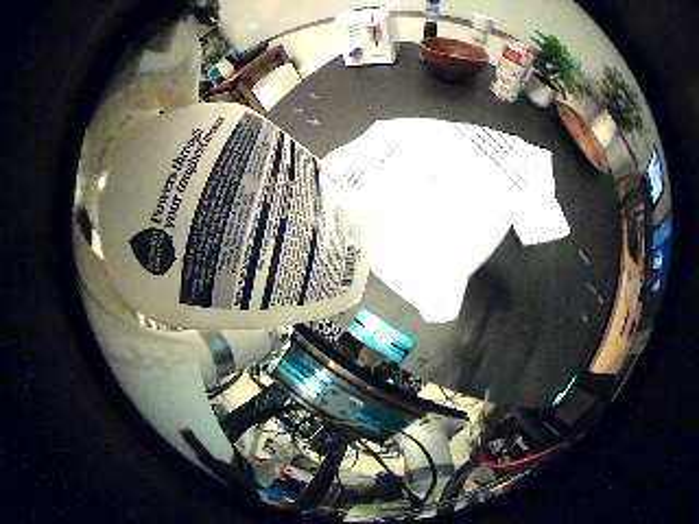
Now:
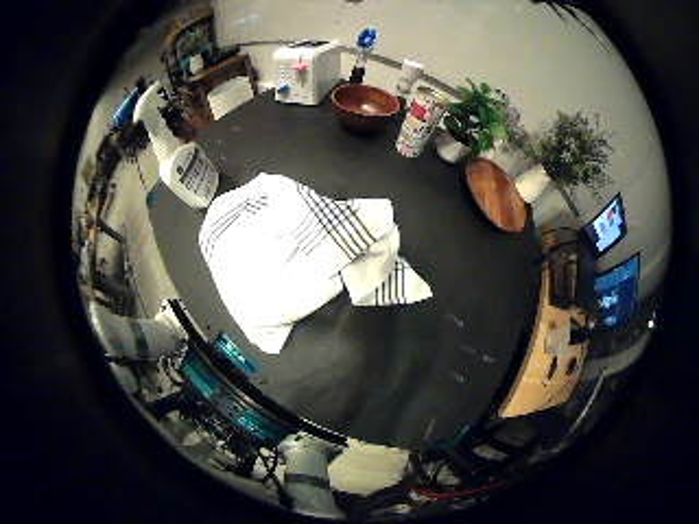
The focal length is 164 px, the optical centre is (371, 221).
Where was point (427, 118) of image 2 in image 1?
[523, 63]
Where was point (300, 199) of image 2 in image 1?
[454, 132]
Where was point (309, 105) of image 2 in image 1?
[385, 64]
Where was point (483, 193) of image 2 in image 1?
[577, 134]
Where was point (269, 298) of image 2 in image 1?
[438, 251]
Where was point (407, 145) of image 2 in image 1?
[505, 89]
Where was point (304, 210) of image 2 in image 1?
[462, 144]
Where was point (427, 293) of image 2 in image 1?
[568, 228]
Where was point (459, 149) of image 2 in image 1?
[548, 94]
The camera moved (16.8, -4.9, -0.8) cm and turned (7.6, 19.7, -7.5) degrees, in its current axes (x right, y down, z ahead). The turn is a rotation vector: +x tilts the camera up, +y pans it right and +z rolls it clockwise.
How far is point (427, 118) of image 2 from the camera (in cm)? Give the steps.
Same point in image 1: (523, 63)
Lens distortion: too large to triangulate
Depth by eye: about 31.8 cm
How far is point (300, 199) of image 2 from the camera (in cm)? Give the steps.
Same point in image 1: (454, 132)
Lens distortion: too large to triangulate
Depth by eye: about 24.9 cm
